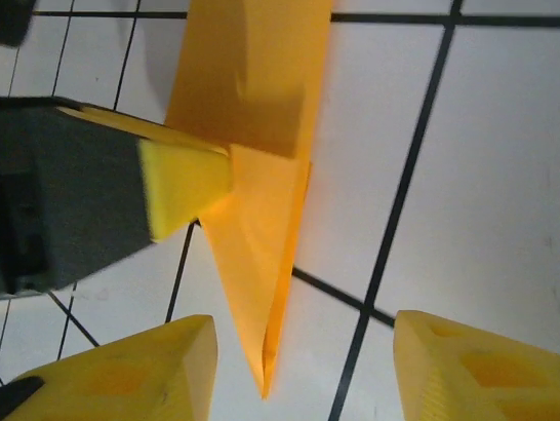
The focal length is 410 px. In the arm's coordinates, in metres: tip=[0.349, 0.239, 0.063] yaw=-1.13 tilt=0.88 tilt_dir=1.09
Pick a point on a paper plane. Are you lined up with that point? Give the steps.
Paper plane: at (264, 88)
Spot straight below the gripper: (395, 312)
Gap right in the picture ≈ -0.051 m
Gap up in the picture ≈ 0.091 m
Picture right, in the arm's axes = (cos(yaw), sin(yaw)) = (cos(-1.13), sin(-1.13)) = (0.427, -0.904)
Picture up, in the arm's axes = (-sin(yaw), cos(yaw)) = (0.904, 0.427)
Move = gap right × picture right + gap up × picture up = -0.051 × (0.427, -0.904) + 0.091 × (0.904, 0.427) = (0.060, 0.085) m
Goal = tip + move = (0.349, 0.239) + (0.060, 0.085) = (0.409, 0.324) m
Length of the move = √(0.060² + 0.085²) = 0.104 m
Lined up (within 0.02 m)? 0.104 ≥ 0.02, so no
